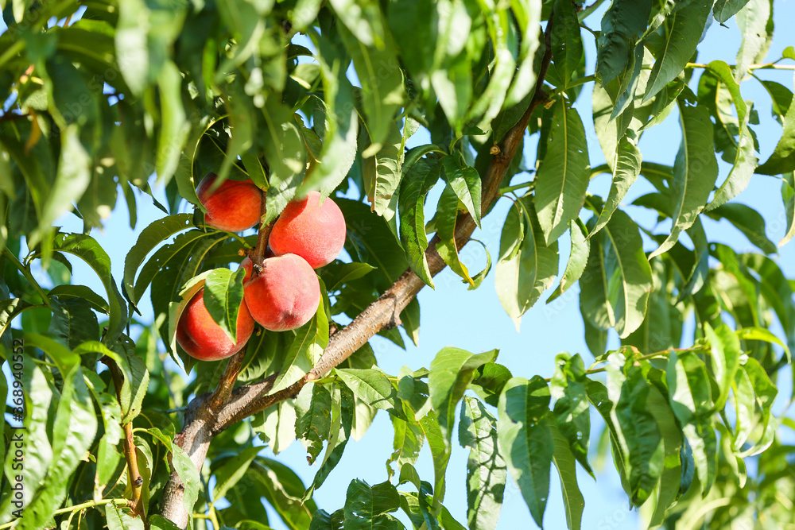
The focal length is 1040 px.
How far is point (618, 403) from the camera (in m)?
0.782
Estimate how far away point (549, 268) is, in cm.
98.6
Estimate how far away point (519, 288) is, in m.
0.987
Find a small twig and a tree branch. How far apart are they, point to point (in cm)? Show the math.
Small twig: pixel (127, 442), depth ≈ 87.3 cm
Tree branch: pixel (401, 287), depth ≈ 99.3 cm
Difference across the image ≈ 26.3 cm
Depth difference = 99.3 - 87.3 = 12.0 cm
Total distance = √(difference across the image² + depth difference²) = √(26.3² + 12.0²) = 28.9 cm
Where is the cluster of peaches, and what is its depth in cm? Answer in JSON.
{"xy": [275, 273], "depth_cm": 88.6}
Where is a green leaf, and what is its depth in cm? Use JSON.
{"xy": [690, 168], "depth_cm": 96.5}
